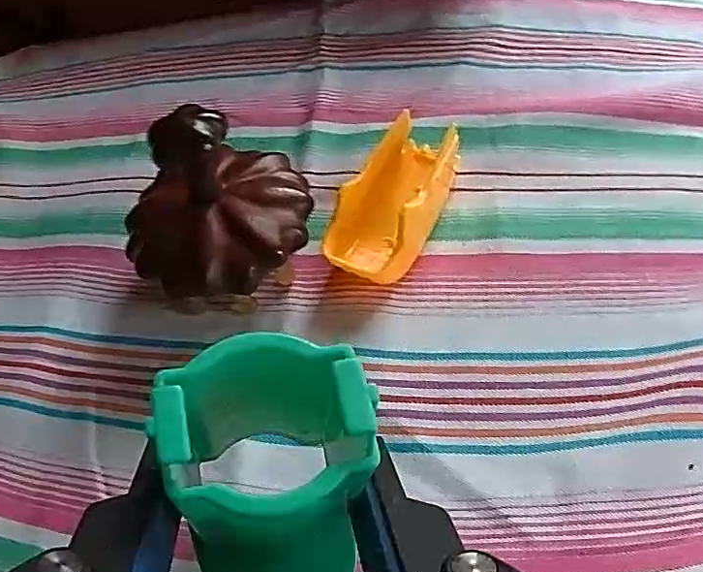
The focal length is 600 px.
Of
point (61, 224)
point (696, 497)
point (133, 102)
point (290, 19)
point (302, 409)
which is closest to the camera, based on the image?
point (302, 409)

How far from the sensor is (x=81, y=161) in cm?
25.4

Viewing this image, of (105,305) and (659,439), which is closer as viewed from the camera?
(659,439)

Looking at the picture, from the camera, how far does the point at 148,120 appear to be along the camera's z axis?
0.265 m

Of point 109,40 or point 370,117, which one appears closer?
point 370,117

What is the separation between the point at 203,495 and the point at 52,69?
12.62 inches

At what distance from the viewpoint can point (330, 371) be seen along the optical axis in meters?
0.095

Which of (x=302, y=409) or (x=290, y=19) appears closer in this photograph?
(x=302, y=409)

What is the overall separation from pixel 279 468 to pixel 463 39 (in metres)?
0.219

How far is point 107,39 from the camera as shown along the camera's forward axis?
1.054 ft

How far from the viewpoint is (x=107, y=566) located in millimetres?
73

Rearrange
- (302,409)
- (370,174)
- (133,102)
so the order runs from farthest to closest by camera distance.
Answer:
(133,102), (370,174), (302,409)

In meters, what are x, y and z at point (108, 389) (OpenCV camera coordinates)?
(-0.080, 0.034, 0.183)

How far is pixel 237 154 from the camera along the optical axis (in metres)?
0.199

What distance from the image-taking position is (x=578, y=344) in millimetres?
180

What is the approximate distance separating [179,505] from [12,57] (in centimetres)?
36.9

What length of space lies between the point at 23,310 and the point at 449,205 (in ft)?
0.548

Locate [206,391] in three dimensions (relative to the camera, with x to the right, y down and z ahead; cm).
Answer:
(-2.4, 1.8, 9.8)

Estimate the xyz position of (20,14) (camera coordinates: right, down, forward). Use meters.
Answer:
(-0.217, -0.188, 0.328)

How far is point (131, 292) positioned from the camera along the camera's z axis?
0.678 ft

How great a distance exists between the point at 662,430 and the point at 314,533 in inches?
4.59

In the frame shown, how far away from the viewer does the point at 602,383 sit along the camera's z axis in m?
0.171
